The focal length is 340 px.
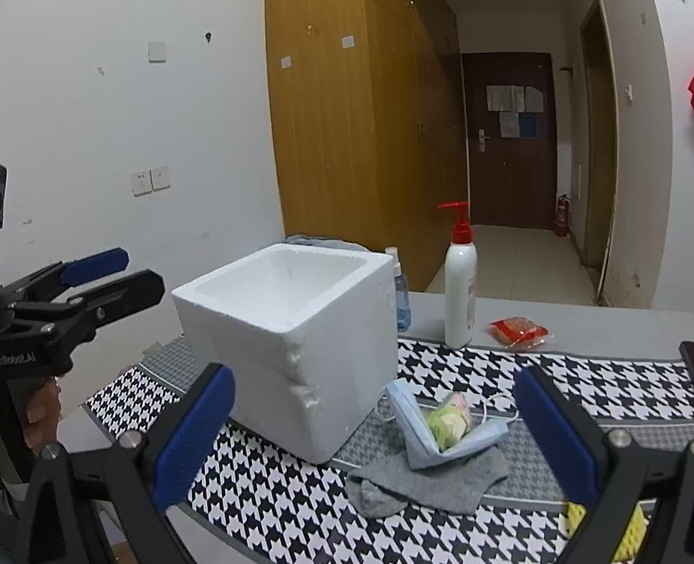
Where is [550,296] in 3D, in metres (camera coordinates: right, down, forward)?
(1.389, 0.110, 2.019)

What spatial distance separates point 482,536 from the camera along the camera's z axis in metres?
0.200

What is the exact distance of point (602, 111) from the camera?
1.782m

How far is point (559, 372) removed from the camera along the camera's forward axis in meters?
0.361

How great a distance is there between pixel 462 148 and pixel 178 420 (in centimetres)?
371.6

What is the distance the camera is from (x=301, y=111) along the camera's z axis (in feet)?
4.991

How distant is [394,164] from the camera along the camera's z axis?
1.631m

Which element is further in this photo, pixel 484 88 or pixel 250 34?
pixel 484 88

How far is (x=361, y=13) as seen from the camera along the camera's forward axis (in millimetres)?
1176

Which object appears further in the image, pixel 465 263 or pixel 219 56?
pixel 219 56

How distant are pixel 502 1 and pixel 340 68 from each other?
2.687 metres

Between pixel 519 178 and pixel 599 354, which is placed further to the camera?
pixel 519 178

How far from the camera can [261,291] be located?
42.2cm

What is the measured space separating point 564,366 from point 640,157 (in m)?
1.466

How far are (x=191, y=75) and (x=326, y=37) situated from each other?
0.654 m

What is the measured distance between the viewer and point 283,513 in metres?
0.249

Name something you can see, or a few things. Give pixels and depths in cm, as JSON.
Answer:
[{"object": "foam box", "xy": [296, 335], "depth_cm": 24.1}, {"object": "pump bottle", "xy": [460, 280], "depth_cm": 41.3}, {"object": "grey sock", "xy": [429, 484], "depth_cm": 25.3}, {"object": "checked cloth", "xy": [274, 506], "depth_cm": 25.7}, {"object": "blue face mask", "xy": [422, 444], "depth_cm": 25.6}]

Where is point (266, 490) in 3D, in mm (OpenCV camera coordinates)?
(-81, 201, 275)
